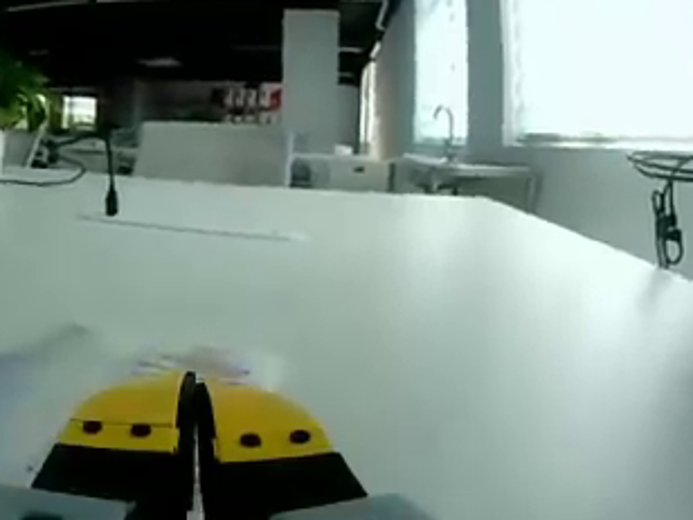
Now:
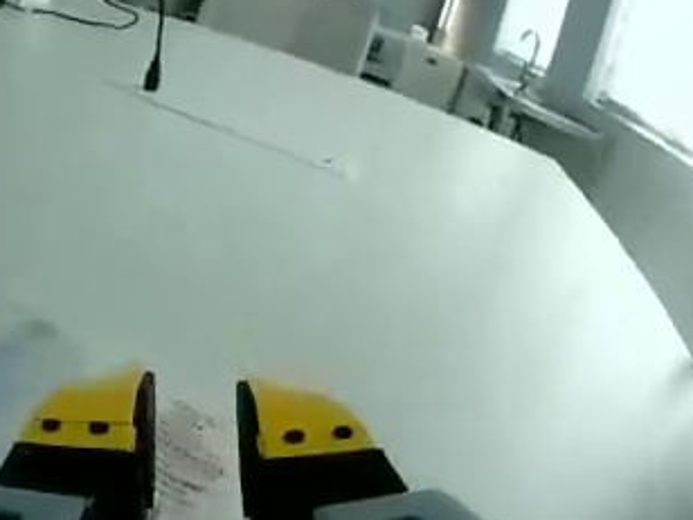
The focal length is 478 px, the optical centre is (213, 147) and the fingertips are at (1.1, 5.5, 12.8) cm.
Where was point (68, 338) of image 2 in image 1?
[105, 338]
